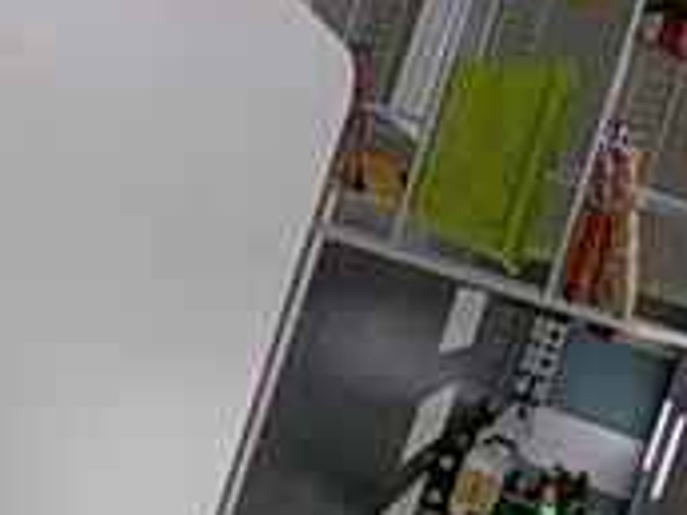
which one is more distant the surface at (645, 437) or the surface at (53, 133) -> The surface at (645, 437)
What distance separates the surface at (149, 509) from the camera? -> 483 millimeters
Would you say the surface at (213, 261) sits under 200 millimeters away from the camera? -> Nope
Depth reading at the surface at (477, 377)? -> 8855 millimeters
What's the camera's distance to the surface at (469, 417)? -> 9358 millimeters
